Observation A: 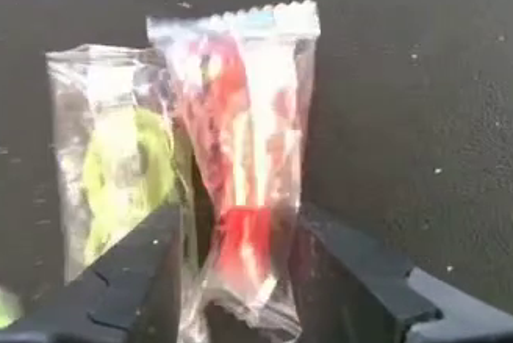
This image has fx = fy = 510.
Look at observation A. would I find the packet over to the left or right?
left

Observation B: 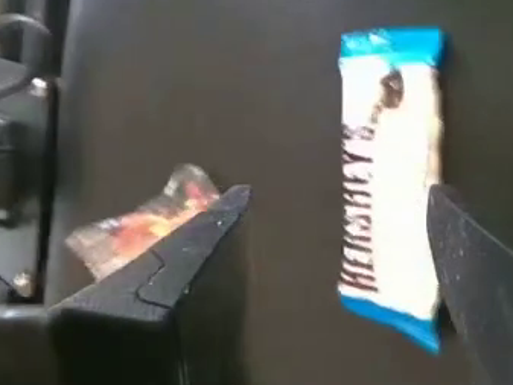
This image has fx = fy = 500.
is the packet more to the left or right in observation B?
right

